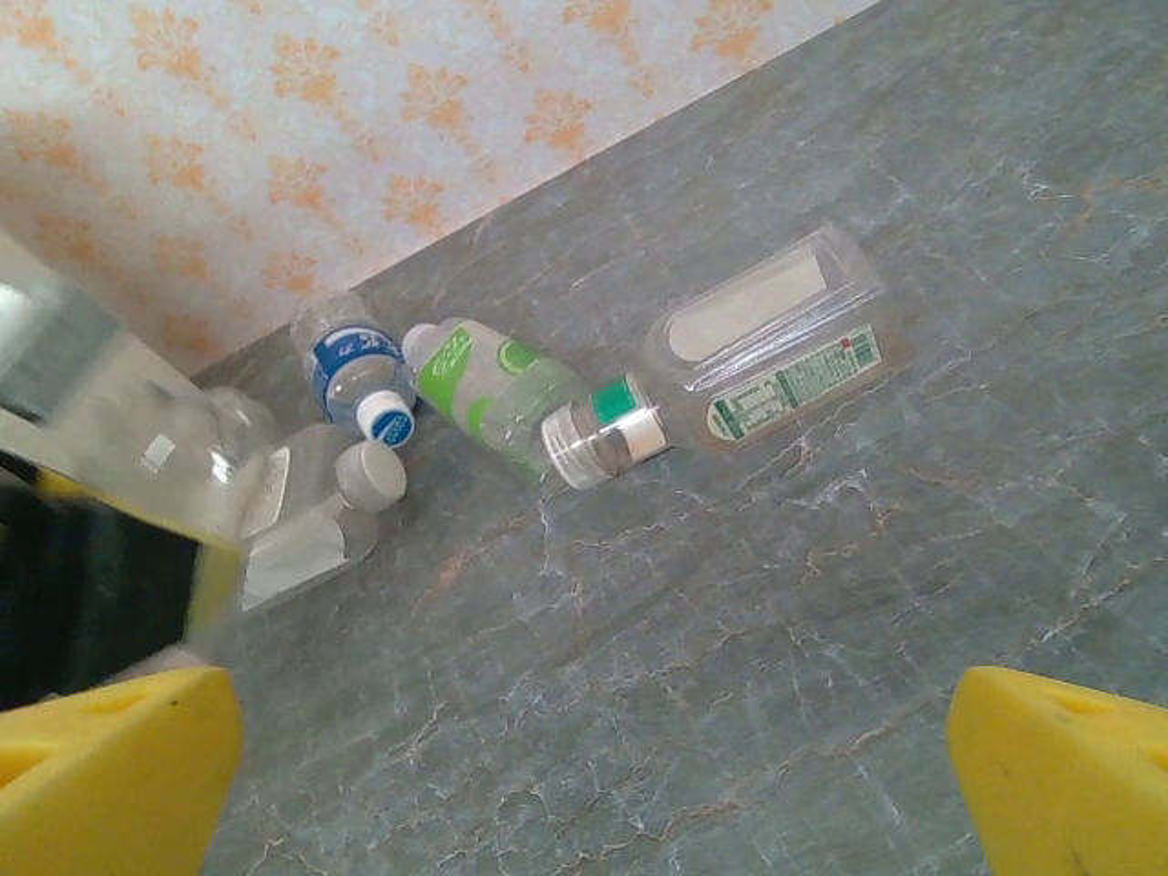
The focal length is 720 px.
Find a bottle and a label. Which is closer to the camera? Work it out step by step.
Bottle: at (358, 378), depth ~ 44.2 cm
Label: at (752, 406), depth ~ 30.5 cm
Compare the depths: 30.5 < 44.2
Answer: label
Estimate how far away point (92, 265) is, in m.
0.639
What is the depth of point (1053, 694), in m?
0.081
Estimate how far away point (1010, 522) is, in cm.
25.8
